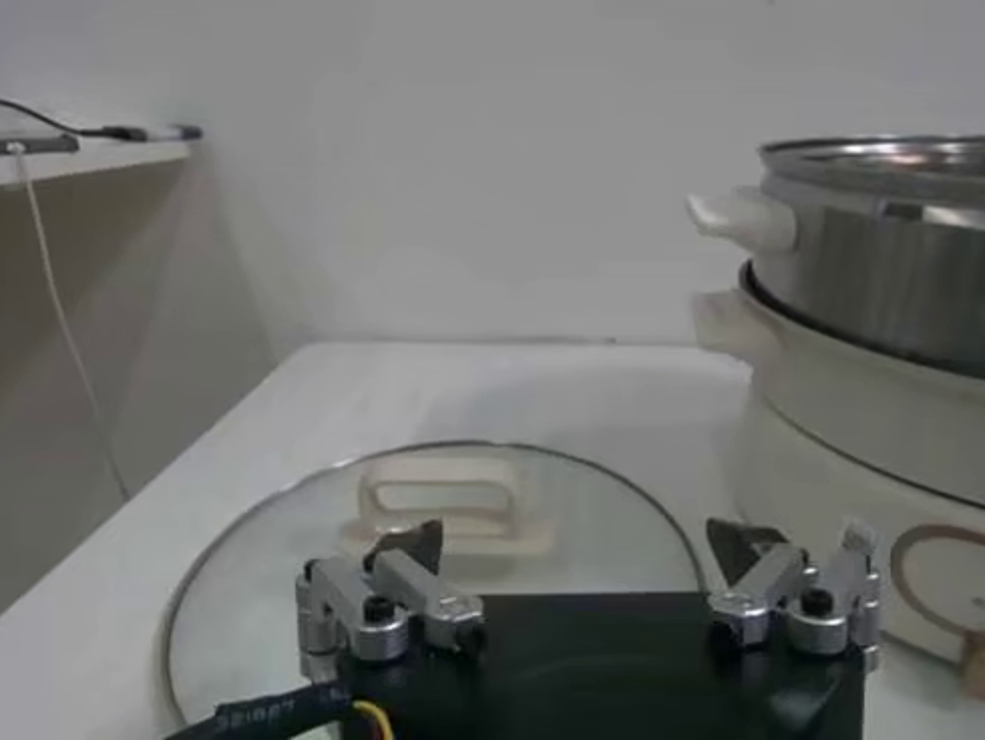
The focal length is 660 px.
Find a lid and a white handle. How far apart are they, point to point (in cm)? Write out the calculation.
Lid: at (529, 547), depth: about 34.8 cm
White handle: at (744, 216), depth: about 32.5 cm
Gap in the image plane: about 20.0 cm
Depth gap = 34.8 - 32.5 = 2.3 cm
Total distance = sqrt(gap in the image plane^2 + depth gap^2) = sqrt(20.0^2 + 2.3^2) = 20.1 cm
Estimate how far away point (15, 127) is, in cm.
52.1
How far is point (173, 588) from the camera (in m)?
0.37
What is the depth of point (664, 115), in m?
0.62
